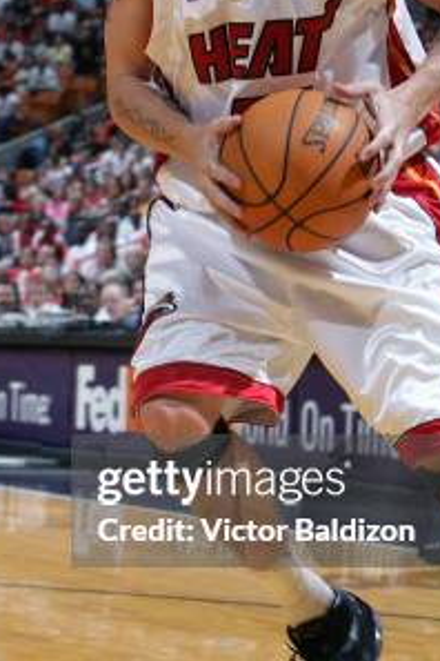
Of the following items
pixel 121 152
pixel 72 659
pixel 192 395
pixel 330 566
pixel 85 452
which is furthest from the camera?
pixel 121 152

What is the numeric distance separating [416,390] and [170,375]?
0.45m

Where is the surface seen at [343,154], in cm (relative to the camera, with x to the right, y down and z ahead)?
(21, -30, 312)

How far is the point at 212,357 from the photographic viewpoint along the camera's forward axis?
11.1ft

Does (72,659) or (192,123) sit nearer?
(192,123)

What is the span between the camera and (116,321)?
10.8m

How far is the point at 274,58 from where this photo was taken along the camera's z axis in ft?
11.3

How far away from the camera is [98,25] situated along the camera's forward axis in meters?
22.9

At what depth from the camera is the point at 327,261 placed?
338 centimetres

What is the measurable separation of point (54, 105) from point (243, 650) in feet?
56.3

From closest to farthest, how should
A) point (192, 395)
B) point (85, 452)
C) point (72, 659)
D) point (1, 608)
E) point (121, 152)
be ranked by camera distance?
point (192, 395)
point (72, 659)
point (1, 608)
point (85, 452)
point (121, 152)

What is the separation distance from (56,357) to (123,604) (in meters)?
5.23

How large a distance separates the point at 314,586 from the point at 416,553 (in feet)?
11.9

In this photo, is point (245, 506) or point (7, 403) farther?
point (7, 403)

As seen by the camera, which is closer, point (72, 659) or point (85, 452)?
point (72, 659)

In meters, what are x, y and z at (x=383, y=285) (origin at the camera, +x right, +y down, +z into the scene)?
(0.30, -0.08, 3.36)

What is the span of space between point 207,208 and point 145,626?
7.03 ft

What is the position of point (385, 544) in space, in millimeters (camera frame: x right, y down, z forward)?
(674, 868, 7479)

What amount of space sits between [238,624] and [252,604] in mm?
414

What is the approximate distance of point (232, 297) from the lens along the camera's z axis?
342 cm

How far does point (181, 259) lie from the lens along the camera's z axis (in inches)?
137

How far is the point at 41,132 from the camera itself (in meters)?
20.4

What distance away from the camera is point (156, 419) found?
3.33 m
